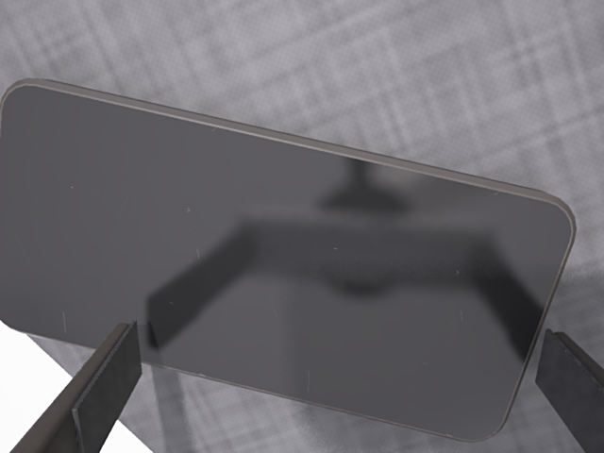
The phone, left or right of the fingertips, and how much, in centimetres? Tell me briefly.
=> 1.8 cm left or so.
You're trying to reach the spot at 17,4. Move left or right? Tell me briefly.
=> Easy: left.
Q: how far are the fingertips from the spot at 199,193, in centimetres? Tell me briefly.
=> 5.7 cm, roughly.
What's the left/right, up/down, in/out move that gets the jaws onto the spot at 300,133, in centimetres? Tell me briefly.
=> I'd say 1.1 cm left, 5.7 cm up and 1.7 cm forward.
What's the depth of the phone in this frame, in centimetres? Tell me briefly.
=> It's 12.9 cm away.
